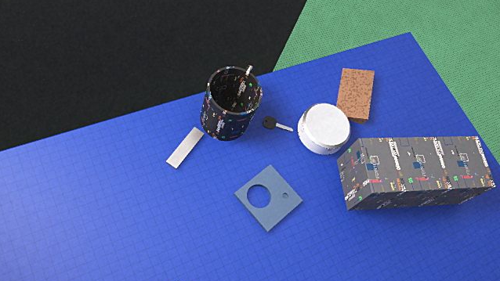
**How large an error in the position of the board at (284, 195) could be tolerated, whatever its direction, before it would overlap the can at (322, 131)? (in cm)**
7 centimeters

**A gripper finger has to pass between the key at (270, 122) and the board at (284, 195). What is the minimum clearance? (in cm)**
7 centimeters

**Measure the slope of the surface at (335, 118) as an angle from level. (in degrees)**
0°

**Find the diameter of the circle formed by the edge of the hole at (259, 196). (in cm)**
4 centimeters

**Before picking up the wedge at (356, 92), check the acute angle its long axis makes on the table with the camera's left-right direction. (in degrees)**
77°

